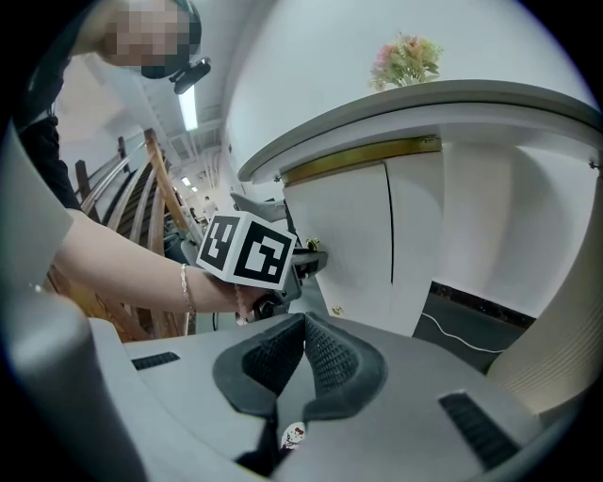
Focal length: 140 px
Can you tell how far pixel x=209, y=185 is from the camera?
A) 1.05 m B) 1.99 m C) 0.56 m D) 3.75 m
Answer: D)
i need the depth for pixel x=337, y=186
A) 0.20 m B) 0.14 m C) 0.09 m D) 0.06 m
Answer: A)
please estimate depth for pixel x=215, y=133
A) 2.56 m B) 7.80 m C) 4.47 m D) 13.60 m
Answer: A)
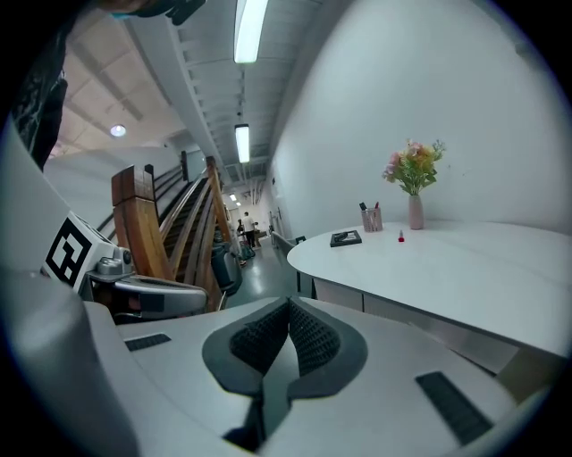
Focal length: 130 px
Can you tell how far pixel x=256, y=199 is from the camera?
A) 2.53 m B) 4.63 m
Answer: B)
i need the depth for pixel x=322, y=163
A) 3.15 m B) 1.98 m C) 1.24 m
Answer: C)
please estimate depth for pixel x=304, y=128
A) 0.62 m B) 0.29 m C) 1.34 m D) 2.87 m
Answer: C)
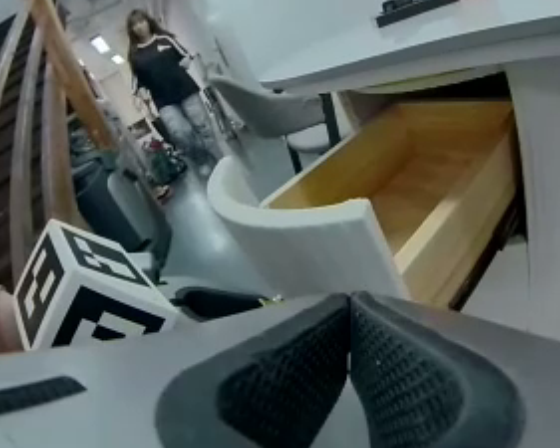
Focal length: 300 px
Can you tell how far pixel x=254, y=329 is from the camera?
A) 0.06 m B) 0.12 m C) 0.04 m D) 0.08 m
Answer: D)
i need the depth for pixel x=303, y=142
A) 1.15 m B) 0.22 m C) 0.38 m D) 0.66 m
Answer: A)
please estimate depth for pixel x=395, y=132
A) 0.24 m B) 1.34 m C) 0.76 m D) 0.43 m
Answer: D)
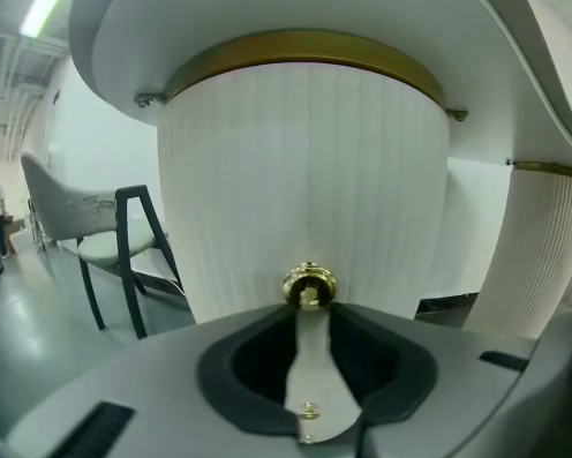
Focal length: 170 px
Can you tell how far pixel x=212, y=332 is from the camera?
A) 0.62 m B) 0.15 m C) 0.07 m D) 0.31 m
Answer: C)
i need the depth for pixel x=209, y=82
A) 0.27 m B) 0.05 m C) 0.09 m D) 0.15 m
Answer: C)
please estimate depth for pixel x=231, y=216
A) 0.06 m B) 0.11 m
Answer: B)
